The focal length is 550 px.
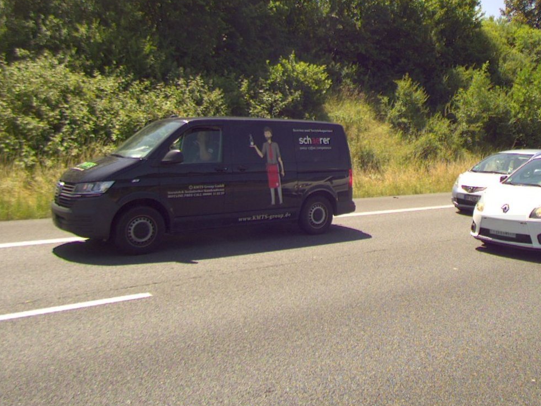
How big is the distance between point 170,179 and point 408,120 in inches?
788

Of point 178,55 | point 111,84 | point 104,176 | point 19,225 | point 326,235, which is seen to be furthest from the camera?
point 178,55

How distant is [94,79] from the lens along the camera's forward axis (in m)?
19.1

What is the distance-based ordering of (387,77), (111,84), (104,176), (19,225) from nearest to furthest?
(104,176), (19,225), (111,84), (387,77)

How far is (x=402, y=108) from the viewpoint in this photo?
1023 inches

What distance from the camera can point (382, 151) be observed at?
21.5m

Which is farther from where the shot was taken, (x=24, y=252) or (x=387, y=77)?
(x=387, y=77)

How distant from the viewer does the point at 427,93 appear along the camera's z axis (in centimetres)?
3120

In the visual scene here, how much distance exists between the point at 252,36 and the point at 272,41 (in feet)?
5.71

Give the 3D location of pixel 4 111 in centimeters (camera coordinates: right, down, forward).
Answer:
(-730, -250, 1648)

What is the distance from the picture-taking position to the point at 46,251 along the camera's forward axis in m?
8.40

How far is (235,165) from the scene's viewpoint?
861cm

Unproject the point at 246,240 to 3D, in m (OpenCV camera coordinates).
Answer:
(-0.36, 0.57, 8.96)

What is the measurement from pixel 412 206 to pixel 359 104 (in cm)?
1424

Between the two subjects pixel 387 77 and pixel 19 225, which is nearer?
pixel 19 225

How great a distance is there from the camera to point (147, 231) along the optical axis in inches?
315

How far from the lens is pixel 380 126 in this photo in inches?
982

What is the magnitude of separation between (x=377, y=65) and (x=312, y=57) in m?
4.99

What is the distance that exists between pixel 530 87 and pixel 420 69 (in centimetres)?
677

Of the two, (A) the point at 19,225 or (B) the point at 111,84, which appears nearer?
(A) the point at 19,225

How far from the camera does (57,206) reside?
824 centimetres

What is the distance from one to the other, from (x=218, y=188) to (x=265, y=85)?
14360 mm

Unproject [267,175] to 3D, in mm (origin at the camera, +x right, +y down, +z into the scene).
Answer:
(-29, -429, 8852)
